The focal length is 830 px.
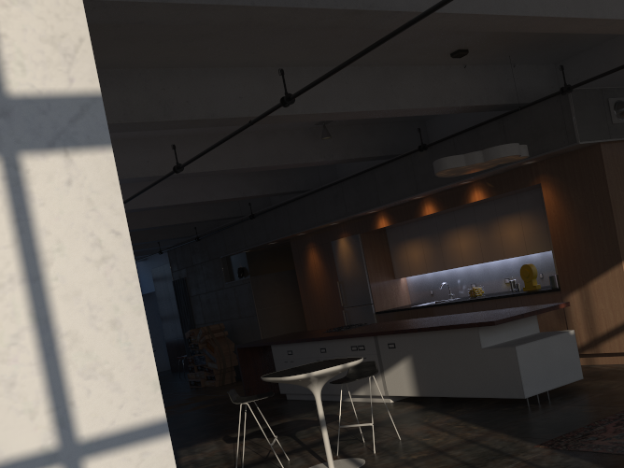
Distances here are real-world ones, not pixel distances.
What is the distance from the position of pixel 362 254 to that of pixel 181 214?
15.2 feet

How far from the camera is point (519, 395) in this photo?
8353 mm

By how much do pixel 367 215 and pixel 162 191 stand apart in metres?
3.43

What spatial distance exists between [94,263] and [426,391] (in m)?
8.40

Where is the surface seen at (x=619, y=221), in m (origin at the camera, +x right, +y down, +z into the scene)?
(3.69, -0.16, 9.64)

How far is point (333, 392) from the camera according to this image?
38.5 feet

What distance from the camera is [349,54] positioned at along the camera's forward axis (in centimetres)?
879

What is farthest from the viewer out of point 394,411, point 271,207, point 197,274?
point 197,274

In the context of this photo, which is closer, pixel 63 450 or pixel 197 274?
pixel 63 450

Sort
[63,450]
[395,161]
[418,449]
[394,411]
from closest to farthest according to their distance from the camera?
[63,450] < [418,449] < [394,411] < [395,161]

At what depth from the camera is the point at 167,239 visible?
20.3 metres

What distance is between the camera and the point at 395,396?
10.6 meters

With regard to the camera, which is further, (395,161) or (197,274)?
(197,274)

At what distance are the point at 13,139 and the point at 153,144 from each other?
957cm

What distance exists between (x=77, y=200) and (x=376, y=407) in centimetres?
903

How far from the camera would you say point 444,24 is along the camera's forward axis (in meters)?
6.50

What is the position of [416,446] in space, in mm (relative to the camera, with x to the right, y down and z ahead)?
(970, 1995, 7593)

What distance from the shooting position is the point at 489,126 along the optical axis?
10.6m

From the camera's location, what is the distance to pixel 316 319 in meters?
16.2

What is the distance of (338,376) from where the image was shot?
1152cm

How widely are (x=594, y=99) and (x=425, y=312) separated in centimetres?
478

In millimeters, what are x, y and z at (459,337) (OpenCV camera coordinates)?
(1643, 1158, 9109)

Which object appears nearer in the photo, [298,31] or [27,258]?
[27,258]
